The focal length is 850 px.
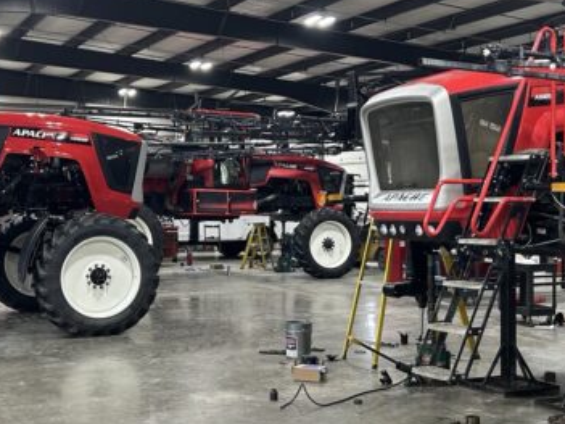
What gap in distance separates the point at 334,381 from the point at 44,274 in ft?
9.22

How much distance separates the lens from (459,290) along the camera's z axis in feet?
18.0

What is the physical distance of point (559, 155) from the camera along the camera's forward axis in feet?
16.7

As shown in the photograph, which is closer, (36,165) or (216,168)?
(36,165)

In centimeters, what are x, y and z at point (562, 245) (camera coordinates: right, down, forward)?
(164, 20, 502)

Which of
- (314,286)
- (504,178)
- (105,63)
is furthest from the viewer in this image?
(105,63)

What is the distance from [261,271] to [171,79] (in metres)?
5.78

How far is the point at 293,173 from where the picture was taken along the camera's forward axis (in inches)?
665

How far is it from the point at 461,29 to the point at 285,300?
24.2 feet

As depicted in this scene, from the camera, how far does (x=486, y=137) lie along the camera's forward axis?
5676mm

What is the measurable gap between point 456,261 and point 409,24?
34.3 feet

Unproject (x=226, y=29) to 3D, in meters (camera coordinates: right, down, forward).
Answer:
(-0.98, -3.14, 14.67)

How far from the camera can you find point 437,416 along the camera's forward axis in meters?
4.98

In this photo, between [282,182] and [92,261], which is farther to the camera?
[282,182]

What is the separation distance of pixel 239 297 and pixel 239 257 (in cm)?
778

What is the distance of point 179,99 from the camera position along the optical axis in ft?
75.4

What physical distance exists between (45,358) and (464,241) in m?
3.47

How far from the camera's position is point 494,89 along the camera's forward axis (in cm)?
558

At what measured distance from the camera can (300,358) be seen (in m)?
6.13

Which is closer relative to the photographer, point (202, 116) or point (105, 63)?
point (202, 116)

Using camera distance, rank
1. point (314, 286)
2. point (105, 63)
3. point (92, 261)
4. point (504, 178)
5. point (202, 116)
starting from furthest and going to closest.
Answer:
point (105, 63) > point (202, 116) > point (314, 286) > point (92, 261) > point (504, 178)

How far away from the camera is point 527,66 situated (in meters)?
4.57

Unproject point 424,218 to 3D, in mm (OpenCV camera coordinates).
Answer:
(936, 42, 5649)
